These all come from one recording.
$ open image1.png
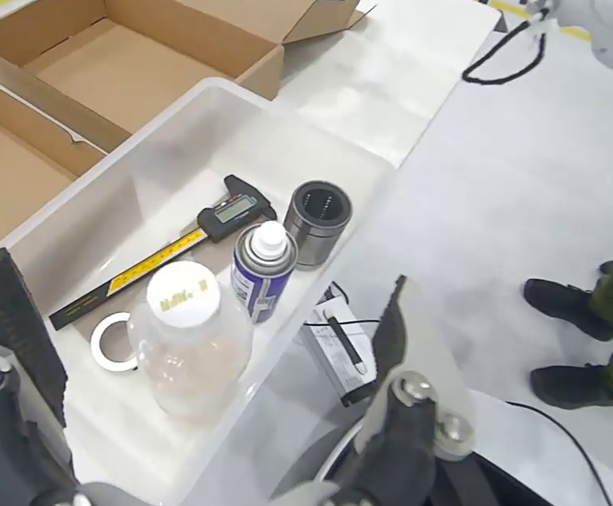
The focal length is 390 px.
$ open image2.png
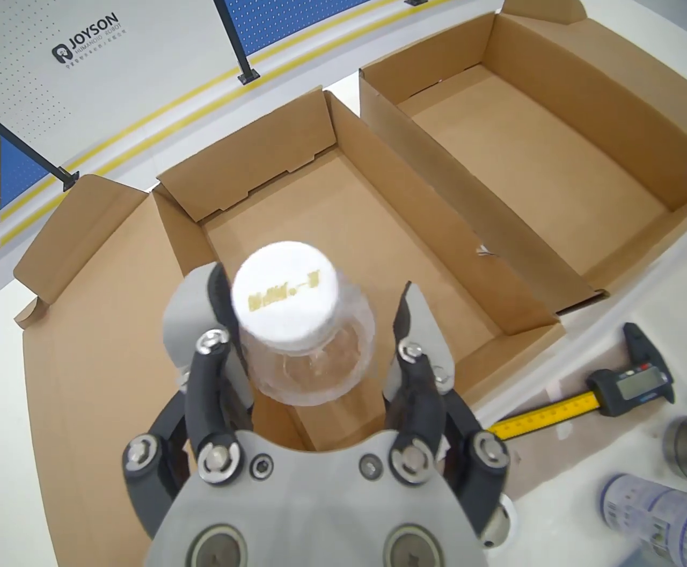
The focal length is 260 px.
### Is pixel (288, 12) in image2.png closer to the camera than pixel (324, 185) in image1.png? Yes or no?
no

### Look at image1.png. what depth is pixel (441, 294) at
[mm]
1302 millimeters

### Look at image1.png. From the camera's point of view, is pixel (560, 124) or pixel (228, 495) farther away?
pixel (560, 124)

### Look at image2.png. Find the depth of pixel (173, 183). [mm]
268 millimeters

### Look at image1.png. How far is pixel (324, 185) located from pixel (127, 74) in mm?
341 millimeters

